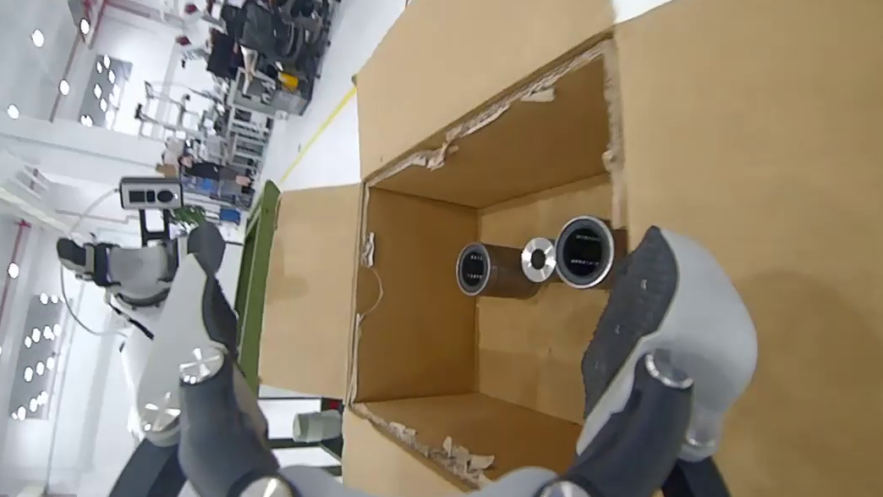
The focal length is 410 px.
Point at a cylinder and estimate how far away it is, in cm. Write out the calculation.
Location: (582, 251)
Opposite edges: (584, 215), (584, 289)
Size in the image = 289 - 215 = 74 px
Physical size ≈ 5.2 cm
Distance from the camera = focal length · physical size / size in the image = 410 · 5.2 / 74 = 28.8 cm
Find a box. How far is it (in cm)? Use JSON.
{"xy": [792, 139], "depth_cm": 11.5}
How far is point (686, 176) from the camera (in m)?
0.143
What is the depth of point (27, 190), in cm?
467.2
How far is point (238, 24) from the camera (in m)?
3.970
